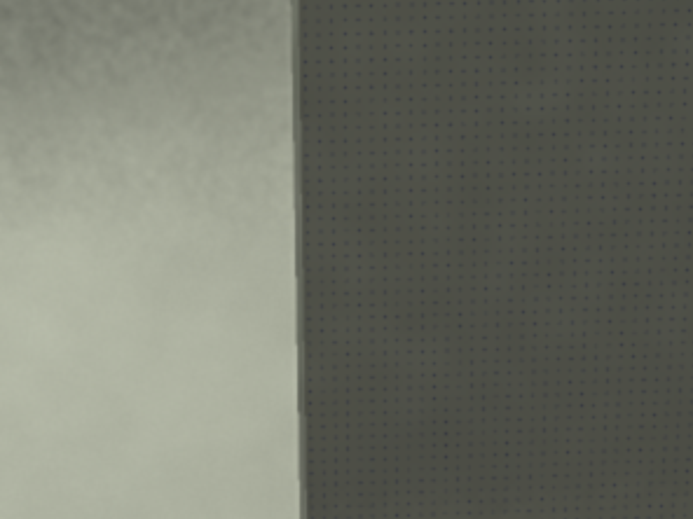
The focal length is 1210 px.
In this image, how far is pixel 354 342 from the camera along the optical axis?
1.272m

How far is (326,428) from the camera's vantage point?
1287 mm

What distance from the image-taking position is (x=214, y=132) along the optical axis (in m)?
0.300

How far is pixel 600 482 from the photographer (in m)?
1.334

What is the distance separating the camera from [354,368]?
127.7 centimetres

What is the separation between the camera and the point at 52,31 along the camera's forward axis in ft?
0.954

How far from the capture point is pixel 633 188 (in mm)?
1271

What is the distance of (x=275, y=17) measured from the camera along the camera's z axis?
0.296 meters
